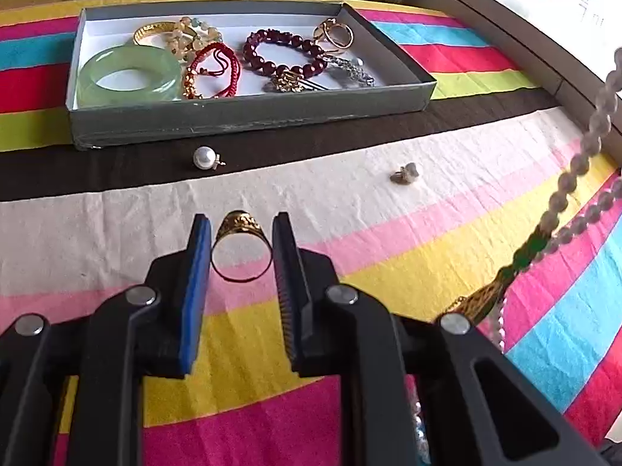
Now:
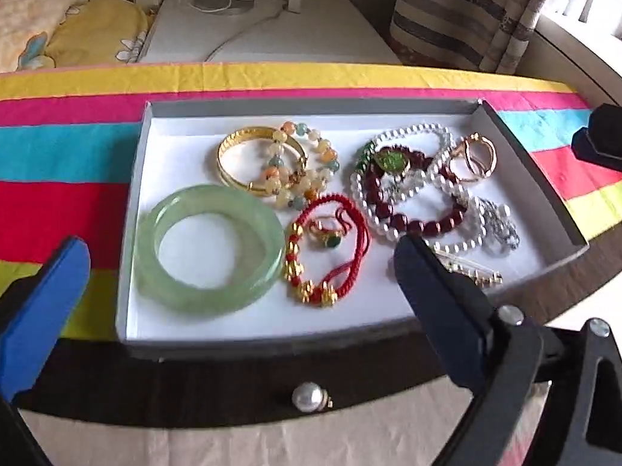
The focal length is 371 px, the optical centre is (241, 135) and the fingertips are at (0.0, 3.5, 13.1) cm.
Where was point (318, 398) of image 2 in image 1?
[212, 157]
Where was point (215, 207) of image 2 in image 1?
[132, 64]
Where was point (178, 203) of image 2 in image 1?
[107, 56]
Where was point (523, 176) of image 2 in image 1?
[377, 46]
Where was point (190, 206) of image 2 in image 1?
[114, 59]
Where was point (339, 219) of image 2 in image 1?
[218, 59]
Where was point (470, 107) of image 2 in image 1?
[334, 9]
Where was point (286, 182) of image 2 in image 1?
[182, 47]
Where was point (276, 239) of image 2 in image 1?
[176, 69]
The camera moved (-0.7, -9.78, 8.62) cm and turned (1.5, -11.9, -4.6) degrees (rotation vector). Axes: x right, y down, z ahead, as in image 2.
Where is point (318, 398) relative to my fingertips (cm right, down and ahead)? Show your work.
In image 1: (212, 157)
Lens distortion: too large to triangulate
Estimated depth: about 13.1 cm
Right of the camera: about 3.4 cm
Down from the camera: about 11.7 cm
Offset = (right, down, depth) - fingertips = (3.4, 11.7, 13.1) - (0.0, 3.5, 13.1) = (3.4, 8.2, 0.0) cm
Between the fingers? no
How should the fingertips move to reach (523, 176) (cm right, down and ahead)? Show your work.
In image 1: (377, 46)
Lens distortion: too large to triangulate
Estimated depth: about 22.7 cm
Right of the camera: about 22.1 cm
Down from the camera: about 3.2 cm
Offset = (right, down, depth) - fingertips = (22.1, 3.2, 22.7) - (0.0, 3.5, 13.1) = (22.1, -0.3, 9.6) cm
Between the fingers? no
